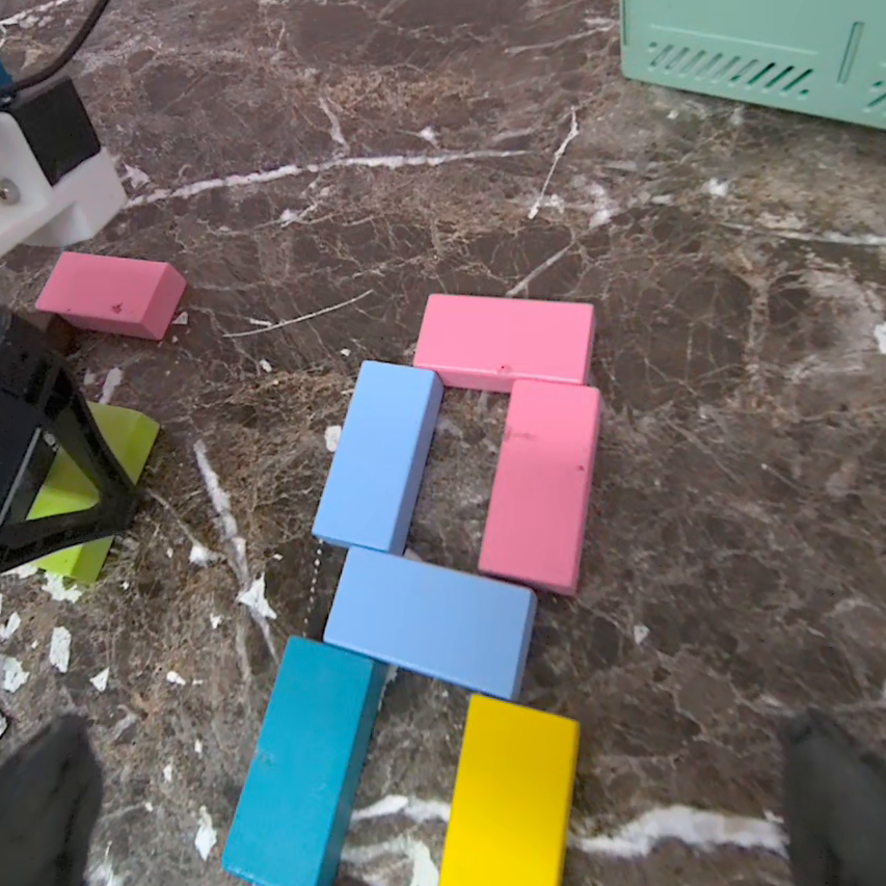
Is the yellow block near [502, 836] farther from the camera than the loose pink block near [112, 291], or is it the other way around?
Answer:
loose pink block
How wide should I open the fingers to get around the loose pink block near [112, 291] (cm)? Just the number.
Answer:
3.2
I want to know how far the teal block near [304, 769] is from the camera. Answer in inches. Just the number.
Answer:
7.9
